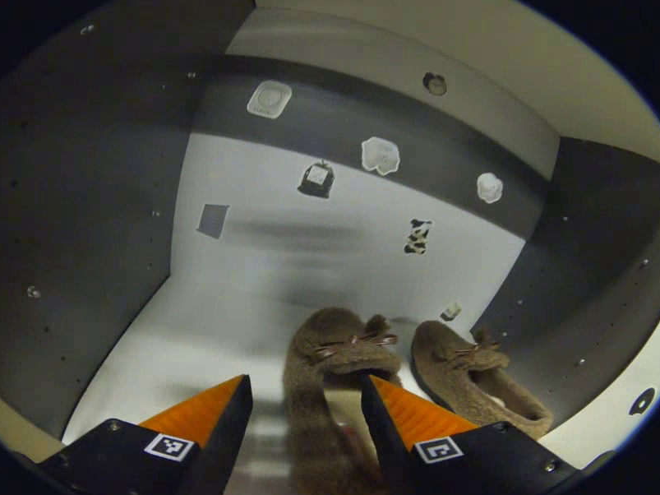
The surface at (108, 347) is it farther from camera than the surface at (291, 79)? No.
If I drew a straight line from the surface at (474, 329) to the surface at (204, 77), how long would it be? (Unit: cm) 53.8 centimeters.
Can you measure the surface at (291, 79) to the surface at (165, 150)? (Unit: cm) 14.4 centimeters.
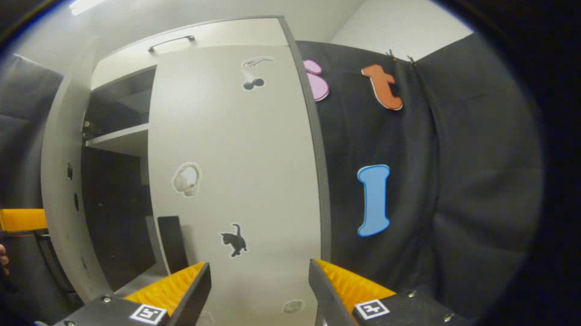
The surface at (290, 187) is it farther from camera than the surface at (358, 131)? No.
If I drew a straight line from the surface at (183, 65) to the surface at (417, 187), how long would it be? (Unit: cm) 86.5 centimeters.
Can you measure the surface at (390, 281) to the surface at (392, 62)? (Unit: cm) 118.2 centimeters.
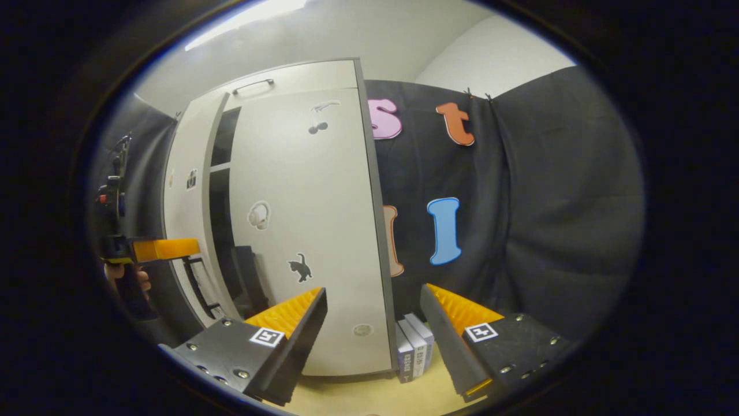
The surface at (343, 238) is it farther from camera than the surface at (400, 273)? No.
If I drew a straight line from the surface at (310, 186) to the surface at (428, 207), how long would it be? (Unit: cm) 48.1 centimeters.
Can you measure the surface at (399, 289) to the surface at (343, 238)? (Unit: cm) 48.7 centimeters.
